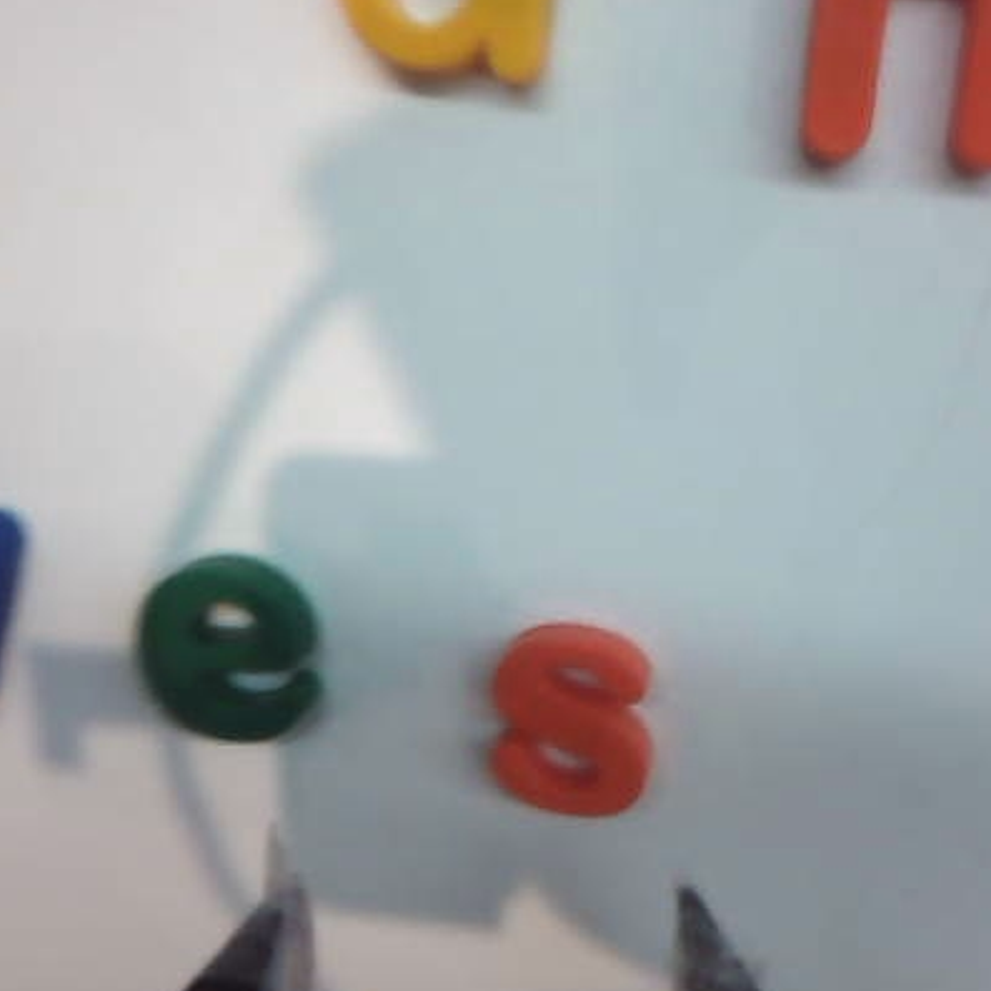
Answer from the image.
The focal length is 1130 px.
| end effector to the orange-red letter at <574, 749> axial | 38 millimeters |
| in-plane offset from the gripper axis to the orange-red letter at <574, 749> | 6 millimeters right and 21 millimeters down |
